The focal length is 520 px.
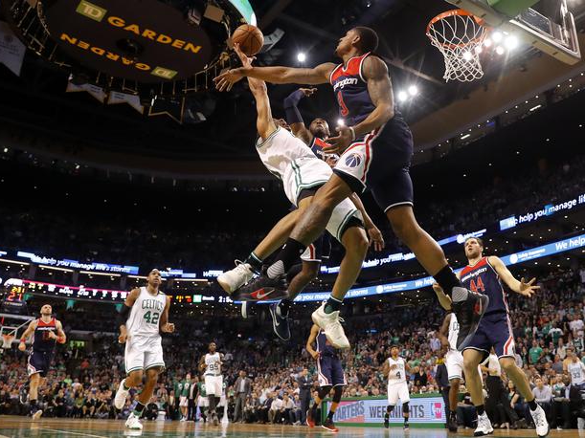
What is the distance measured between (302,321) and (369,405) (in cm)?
2124

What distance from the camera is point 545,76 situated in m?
23.2

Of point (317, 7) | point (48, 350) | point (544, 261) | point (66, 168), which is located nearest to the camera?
point (48, 350)

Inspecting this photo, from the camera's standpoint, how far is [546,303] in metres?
21.9

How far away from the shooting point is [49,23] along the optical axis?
1127cm

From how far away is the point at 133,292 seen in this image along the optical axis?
772cm

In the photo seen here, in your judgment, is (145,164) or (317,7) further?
(145,164)

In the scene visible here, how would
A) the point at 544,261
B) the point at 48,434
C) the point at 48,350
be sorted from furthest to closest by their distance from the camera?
the point at 544,261 → the point at 48,350 → the point at 48,434

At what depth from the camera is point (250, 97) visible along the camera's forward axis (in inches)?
1043

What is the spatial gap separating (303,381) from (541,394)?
7.92 m

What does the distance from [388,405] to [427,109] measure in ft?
59.5

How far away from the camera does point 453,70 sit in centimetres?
1338

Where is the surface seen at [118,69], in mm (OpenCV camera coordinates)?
(-4306, -3701, 12753)

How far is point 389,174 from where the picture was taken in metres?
3.98

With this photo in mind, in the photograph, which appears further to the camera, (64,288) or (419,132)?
(64,288)

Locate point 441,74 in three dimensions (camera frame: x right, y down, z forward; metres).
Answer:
(6.84, -6.65, 23.81)

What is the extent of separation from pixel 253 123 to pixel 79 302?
19342 mm

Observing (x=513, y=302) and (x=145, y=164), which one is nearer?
(x=513, y=302)

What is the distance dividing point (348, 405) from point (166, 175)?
24.1 m

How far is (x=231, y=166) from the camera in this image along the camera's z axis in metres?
36.0

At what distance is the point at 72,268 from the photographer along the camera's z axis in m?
35.3

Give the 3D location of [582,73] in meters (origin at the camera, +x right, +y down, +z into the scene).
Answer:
(12.31, -6.20, 22.11)

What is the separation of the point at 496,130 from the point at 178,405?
20.0 m
